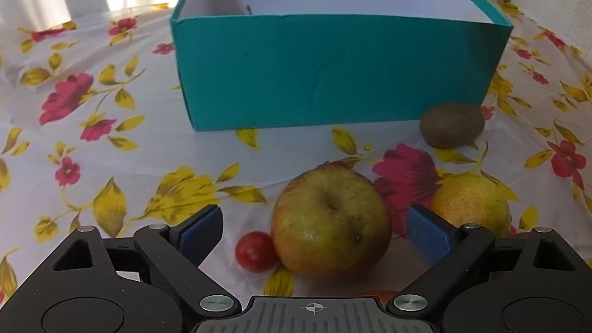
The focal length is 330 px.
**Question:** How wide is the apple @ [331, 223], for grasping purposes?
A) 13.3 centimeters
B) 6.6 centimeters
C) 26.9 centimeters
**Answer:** B

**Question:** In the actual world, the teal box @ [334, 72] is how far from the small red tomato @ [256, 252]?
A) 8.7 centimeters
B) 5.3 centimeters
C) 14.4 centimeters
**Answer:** C

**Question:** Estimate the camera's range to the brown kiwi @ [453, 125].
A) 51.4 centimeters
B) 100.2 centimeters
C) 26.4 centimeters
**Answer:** C

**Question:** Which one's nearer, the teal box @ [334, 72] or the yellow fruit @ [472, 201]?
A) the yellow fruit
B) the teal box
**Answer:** A

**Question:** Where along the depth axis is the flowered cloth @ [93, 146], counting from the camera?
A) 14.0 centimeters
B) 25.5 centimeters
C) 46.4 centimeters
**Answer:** B

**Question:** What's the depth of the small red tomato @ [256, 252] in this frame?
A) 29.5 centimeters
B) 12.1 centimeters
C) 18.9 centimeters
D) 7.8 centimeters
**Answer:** C

